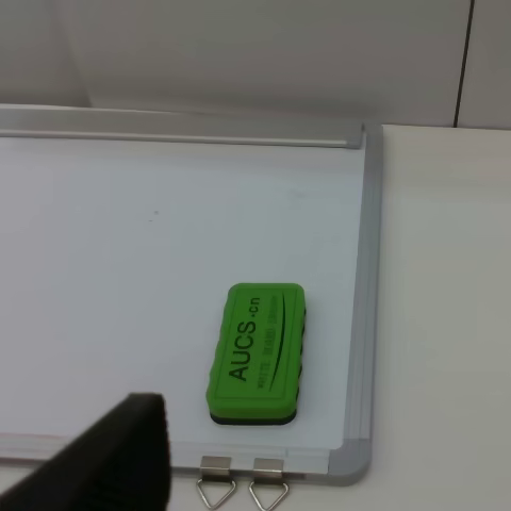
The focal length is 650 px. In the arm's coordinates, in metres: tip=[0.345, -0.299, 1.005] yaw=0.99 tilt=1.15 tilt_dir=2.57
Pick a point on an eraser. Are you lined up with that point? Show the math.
Eraser: at (257, 352)
Going straight down, the gripper lands: below the image
Error right in the image ≈ -0.059 m
Error up in the image ≈ 0.196 m
Image right, in the arm's axes = (cos(yaw), sin(yaw)) = (cos(0.99), sin(0.99)) = (0.549, 0.836)
Image up, in the arm's axes = (-sin(yaw), cos(yaw)) = (-0.836, 0.549)
Move = error right × image right + error up × image up = -0.059 × (0.549, 0.836) + 0.196 × (-0.836, 0.549) = (-0.196, 0.058) m
Target = tip + move = (0.345, -0.299) + (-0.196, 0.058) = (0.149, -0.241) m
Distance to move = √((-0.196)² + 0.058²) = 0.204 m
Lined up (within 0.02 m)? 0.204 ≥ 0.02, so no
